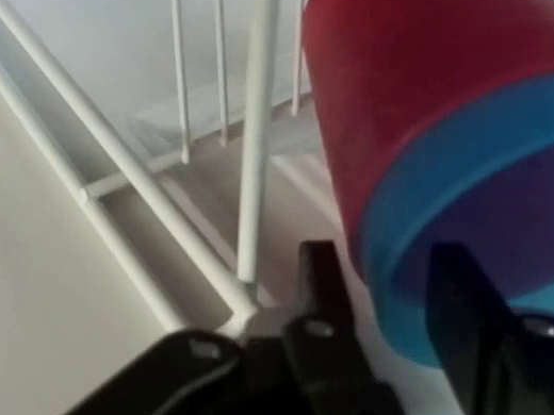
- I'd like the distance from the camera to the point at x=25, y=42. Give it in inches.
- 11.7 in.
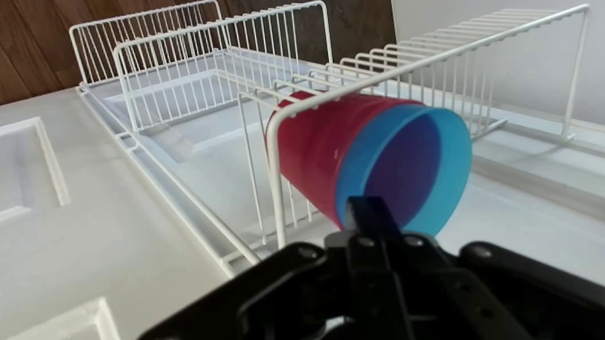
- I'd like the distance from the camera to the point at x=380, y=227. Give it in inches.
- 5.5 in.
